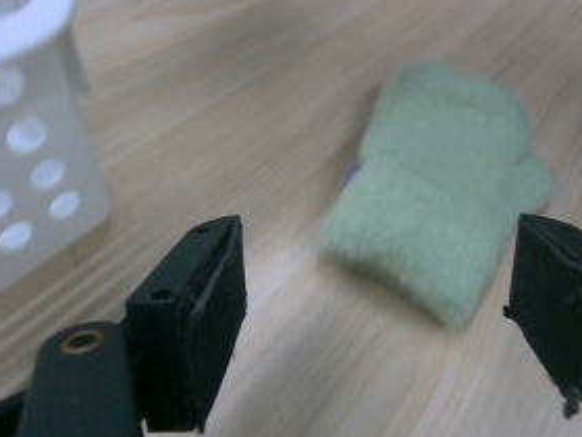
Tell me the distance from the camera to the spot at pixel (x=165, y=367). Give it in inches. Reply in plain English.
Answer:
The distance from the camera to the spot at pixel (x=165, y=367) is 2.7 inches.
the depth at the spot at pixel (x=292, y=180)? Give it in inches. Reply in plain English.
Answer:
From where the picture was taken, the spot at pixel (x=292, y=180) is about 7.2 inches away.
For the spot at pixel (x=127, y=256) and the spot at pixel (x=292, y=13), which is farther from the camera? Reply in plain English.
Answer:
Checking the spot at pixel (x=127, y=256) against the spot at pixel (x=292, y=13), the farther from the camera turns out to be the spot at pixel (x=292, y=13).
